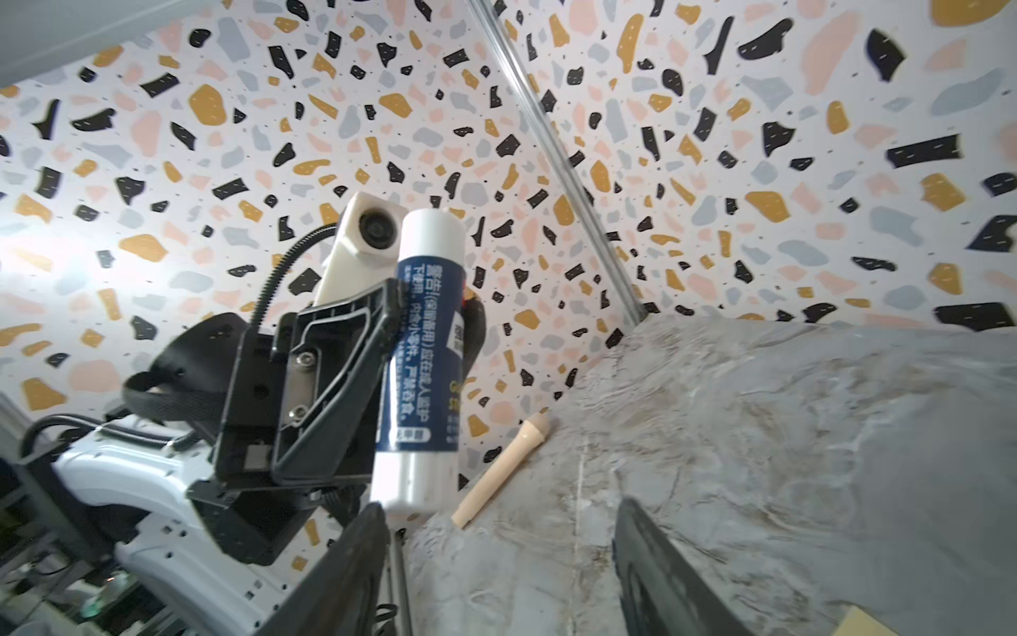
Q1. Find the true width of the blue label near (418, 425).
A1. 2.1 centimeters

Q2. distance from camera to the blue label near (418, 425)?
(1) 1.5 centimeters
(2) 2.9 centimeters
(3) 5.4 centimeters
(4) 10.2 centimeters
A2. 4

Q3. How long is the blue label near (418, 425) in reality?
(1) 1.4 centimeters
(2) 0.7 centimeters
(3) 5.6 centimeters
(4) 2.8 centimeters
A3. 3

